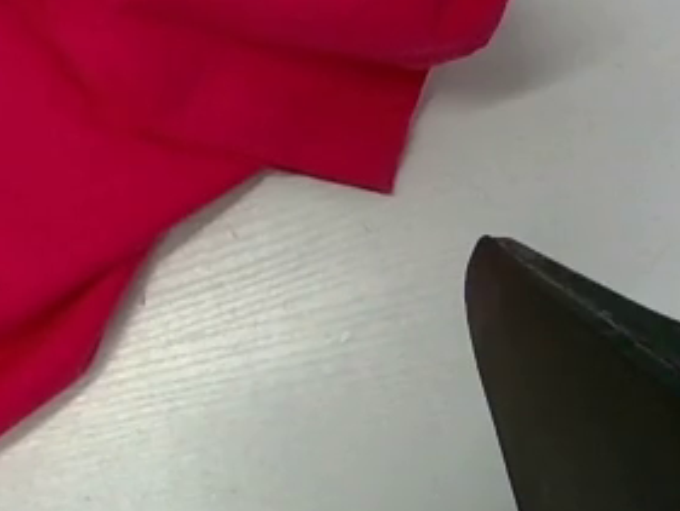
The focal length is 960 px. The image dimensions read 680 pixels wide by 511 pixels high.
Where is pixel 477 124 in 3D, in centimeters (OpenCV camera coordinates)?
(4.5, -4.4, 32.4)

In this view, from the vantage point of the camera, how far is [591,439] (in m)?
0.111

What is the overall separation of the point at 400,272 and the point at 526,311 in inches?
7.51

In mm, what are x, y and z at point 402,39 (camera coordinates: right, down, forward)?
(18, -61, 273)

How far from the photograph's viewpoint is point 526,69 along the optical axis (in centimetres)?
32.6

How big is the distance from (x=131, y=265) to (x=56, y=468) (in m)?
0.071

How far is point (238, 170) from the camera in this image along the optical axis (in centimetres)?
32.2

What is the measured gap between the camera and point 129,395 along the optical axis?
0.319m

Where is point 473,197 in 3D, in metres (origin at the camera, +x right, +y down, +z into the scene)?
(0.042, -0.020, 0.321)

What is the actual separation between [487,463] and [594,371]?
0.208 meters

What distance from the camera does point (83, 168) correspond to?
325 millimetres

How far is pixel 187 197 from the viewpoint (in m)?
0.321

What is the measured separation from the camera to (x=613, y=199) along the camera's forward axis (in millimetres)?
318

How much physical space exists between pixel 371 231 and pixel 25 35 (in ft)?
0.468

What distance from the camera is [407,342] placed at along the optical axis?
12.46 inches

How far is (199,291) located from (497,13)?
13.2cm

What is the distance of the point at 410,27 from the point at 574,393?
173mm

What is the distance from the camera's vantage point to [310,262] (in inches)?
12.66
